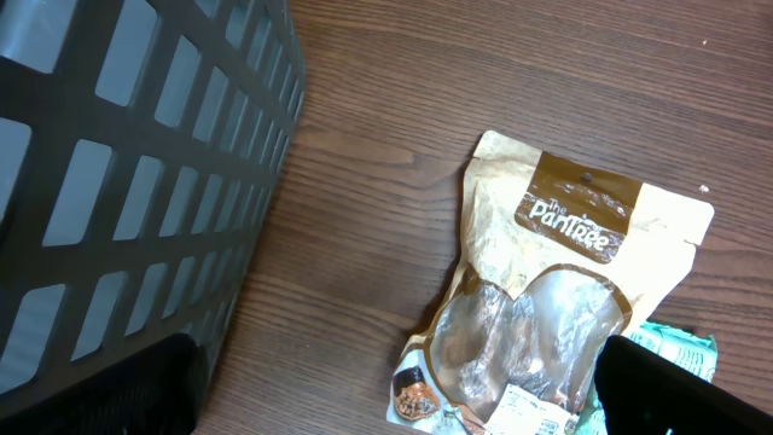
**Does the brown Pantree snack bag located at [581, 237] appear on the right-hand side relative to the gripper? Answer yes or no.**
yes

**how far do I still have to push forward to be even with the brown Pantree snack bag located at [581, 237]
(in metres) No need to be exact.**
Something like 0.16 m.

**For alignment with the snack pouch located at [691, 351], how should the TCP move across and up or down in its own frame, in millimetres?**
In the gripper frame, pointing the fingers straight at the snack pouch located at [691, 351] calls for a shift of 206 mm right and 124 mm down.

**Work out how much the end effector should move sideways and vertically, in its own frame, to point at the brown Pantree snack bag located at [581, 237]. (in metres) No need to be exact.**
In the gripper frame, pointing the fingers straight at the brown Pantree snack bag located at [581, 237] calls for a shift of 0.13 m right and 0.05 m down.

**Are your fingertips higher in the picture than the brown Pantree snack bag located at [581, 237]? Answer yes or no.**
No.

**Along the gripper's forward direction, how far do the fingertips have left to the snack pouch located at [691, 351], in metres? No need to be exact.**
The snack pouch located at [691, 351] is 0.13 m ahead.

